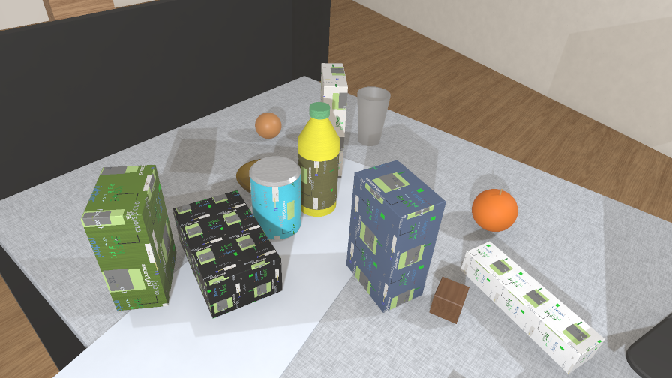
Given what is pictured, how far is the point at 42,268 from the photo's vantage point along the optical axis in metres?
0.614

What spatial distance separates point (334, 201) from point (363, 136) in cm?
22.3

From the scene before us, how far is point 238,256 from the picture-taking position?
560 mm

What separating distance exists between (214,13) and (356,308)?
711 millimetres

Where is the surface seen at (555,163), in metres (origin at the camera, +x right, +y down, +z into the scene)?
(1.308, -0.154, 2.634)

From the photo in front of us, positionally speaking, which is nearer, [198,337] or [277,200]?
[198,337]

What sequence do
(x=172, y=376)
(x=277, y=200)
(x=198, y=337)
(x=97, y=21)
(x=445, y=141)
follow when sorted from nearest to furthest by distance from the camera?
(x=172, y=376), (x=198, y=337), (x=277, y=200), (x=97, y=21), (x=445, y=141)

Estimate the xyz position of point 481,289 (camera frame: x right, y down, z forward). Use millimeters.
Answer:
(204, 141, 621)

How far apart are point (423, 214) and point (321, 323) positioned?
0.197 m

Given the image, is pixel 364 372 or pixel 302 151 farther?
pixel 302 151

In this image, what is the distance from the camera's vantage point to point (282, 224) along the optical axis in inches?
25.80

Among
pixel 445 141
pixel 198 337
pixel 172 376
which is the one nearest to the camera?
pixel 172 376

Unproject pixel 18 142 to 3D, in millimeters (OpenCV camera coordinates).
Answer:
(-546, -81, 759)

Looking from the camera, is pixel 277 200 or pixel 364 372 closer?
pixel 364 372

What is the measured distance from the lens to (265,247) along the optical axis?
574 millimetres

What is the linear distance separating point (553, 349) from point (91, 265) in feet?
2.040

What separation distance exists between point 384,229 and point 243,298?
0.206 meters

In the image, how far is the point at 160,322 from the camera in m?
0.552

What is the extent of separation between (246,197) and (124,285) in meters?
0.267

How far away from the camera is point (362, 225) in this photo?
0.563m

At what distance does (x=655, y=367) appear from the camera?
1.732 ft

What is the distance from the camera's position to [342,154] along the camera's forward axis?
0.783 meters

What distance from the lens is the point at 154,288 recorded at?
1.798 ft
